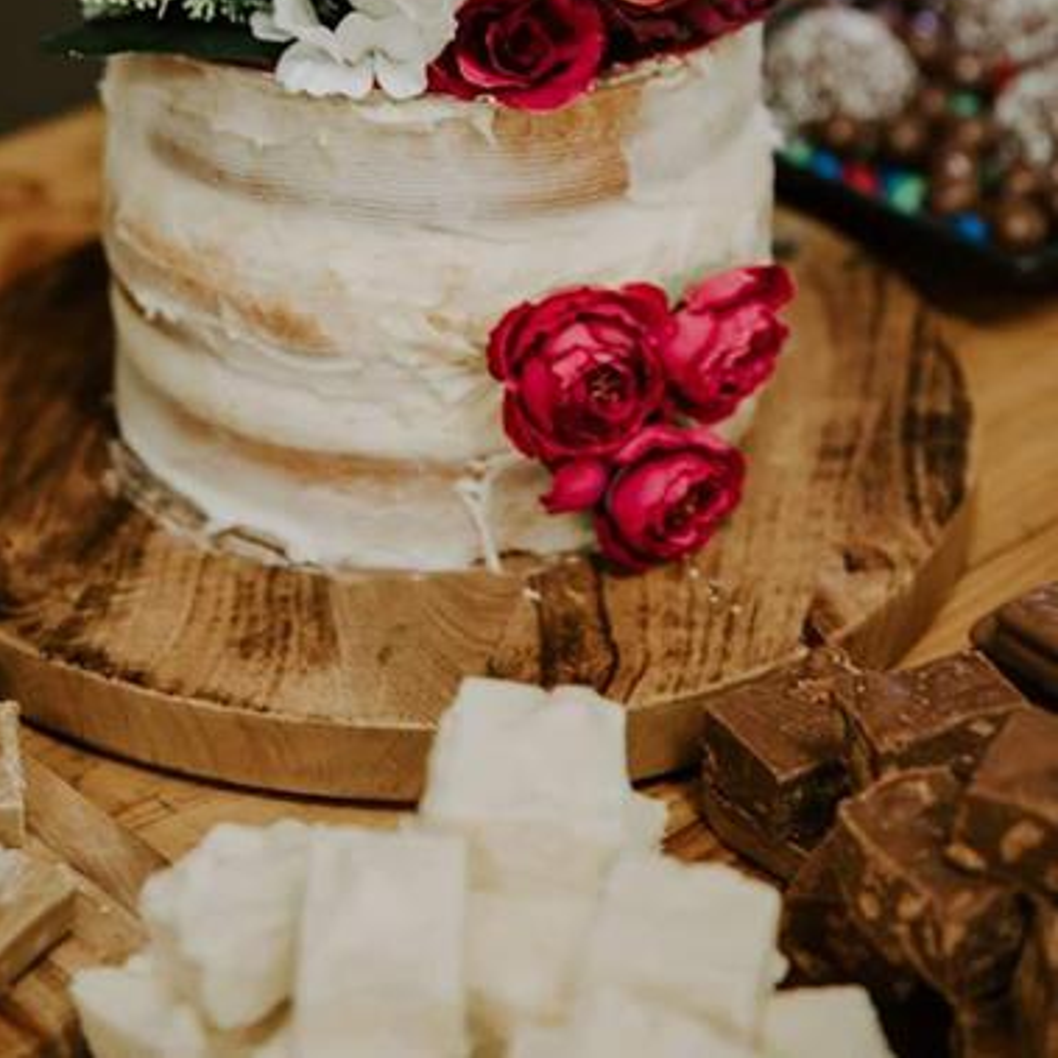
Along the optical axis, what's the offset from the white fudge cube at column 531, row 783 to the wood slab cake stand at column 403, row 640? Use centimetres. 12.9 centimeters
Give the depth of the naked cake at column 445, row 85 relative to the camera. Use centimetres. 81.6 centimeters
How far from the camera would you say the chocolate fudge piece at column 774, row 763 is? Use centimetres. 77.8 centimeters
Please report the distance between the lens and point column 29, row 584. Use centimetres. 86.9 centimeters
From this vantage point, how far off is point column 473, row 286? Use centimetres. 83.3 centimeters
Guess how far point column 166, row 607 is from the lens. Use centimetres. 85.9 centimeters
